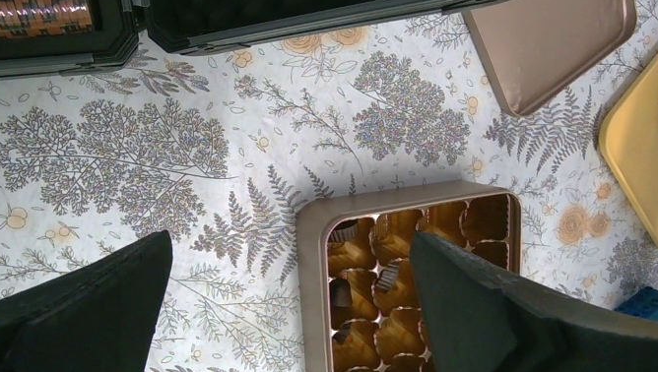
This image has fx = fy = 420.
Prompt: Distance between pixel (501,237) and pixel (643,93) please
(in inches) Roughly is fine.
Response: 11in

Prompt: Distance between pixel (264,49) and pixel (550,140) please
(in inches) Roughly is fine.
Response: 12in

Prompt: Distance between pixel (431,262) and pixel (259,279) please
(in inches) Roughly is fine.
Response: 9in

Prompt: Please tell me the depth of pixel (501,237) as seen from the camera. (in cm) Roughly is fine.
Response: 38cm

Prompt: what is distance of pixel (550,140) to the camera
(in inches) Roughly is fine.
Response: 18in

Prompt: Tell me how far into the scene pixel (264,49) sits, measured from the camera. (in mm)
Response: 320mm

